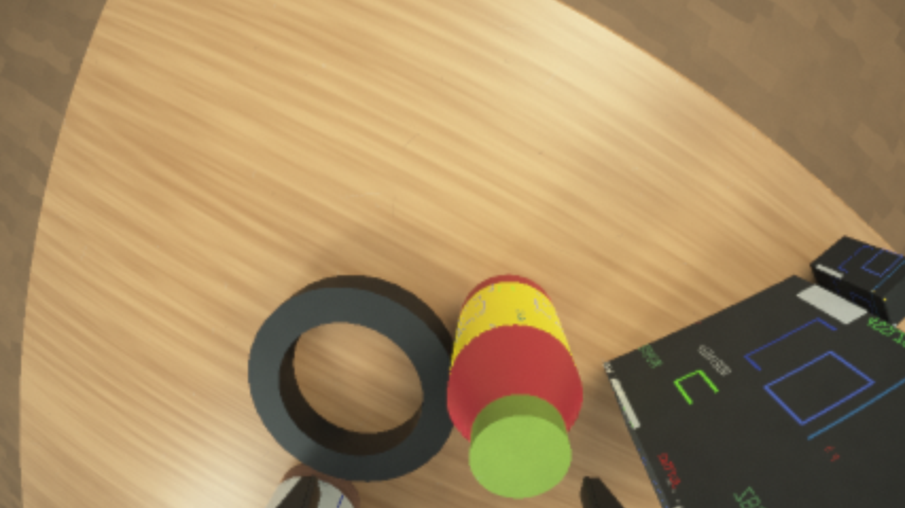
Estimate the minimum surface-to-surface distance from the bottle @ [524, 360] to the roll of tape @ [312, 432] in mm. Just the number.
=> 6
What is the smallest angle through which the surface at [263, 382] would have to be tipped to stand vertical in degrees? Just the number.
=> 90
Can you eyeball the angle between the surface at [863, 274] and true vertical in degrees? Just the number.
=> 0
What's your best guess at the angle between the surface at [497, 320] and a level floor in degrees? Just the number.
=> 90
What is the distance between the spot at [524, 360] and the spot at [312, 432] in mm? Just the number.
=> 154
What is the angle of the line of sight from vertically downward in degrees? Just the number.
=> 13
